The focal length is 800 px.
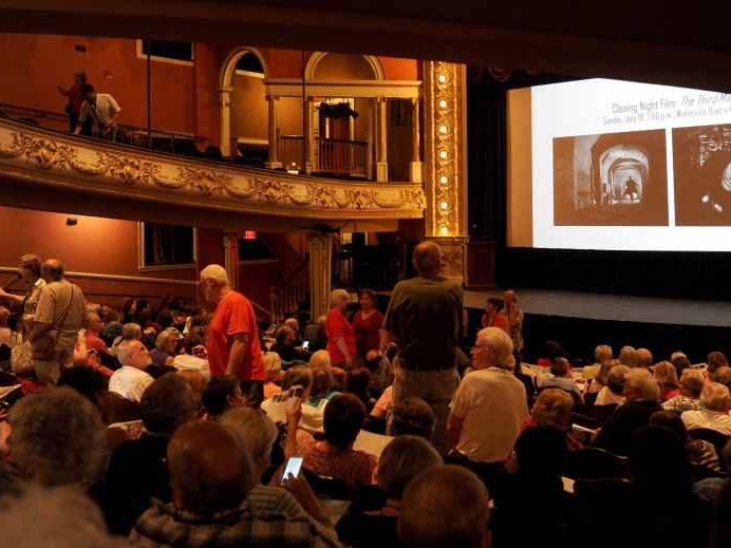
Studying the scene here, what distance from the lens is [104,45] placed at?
15.5 meters

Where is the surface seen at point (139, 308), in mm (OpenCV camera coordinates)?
(-3327, 517, 12130)

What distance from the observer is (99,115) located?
12.3 metres

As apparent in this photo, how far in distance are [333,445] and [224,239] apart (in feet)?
46.2

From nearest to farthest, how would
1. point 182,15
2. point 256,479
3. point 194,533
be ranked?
point 194,533 < point 256,479 < point 182,15

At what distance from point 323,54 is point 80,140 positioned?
24.8ft

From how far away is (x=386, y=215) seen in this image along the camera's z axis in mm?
16583

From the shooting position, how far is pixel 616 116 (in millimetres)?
14214

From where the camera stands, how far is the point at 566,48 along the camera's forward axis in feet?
9.78

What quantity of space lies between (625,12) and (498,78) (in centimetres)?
1378

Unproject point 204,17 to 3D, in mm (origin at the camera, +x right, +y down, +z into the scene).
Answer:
(-563, -901, 2864)

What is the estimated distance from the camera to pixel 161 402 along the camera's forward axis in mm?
2946

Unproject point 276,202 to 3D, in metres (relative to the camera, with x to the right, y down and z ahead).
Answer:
(-1.58, -1.28, 14.45)

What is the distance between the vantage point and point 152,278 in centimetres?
1626

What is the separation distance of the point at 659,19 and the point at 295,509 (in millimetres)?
1969

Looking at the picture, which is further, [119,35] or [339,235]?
[339,235]

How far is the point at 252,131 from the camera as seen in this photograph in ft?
60.3

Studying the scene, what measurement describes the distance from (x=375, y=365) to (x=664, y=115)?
9.40 metres

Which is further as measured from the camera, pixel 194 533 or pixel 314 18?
pixel 314 18

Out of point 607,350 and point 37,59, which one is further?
point 37,59

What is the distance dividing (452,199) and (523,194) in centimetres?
148

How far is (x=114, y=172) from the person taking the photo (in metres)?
11.8

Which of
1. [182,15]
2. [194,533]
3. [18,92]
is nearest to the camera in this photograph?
[194,533]
